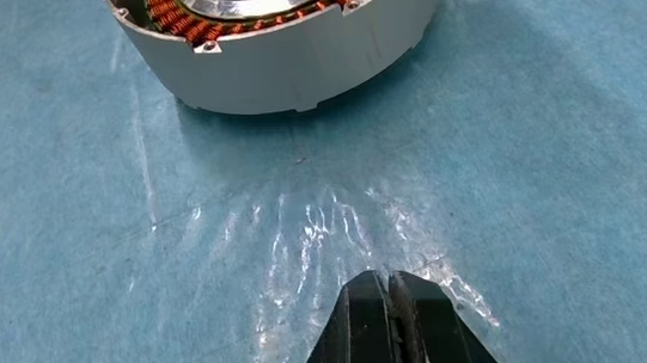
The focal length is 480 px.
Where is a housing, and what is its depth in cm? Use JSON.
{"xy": [278, 38], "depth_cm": 10.5}
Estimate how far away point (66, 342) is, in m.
0.11
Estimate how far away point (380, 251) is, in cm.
10.9
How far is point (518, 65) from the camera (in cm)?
12.5
